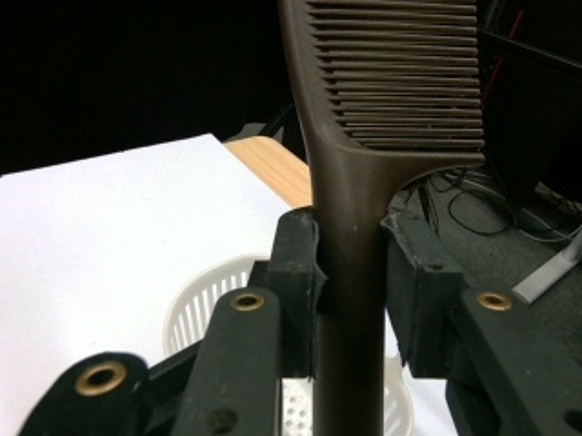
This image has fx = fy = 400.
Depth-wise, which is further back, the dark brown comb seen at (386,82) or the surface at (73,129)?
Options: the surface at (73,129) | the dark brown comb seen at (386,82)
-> the surface at (73,129)
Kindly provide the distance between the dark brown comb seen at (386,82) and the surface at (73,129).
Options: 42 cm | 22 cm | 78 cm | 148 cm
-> 78 cm
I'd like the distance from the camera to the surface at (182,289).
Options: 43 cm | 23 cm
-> 23 cm
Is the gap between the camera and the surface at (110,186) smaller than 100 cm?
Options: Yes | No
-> Yes
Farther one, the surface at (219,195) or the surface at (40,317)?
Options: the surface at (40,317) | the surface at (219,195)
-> the surface at (219,195)
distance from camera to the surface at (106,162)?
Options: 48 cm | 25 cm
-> 48 cm
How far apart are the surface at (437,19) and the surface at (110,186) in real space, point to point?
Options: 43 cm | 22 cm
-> 43 cm
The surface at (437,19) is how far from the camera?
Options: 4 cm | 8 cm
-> 8 cm
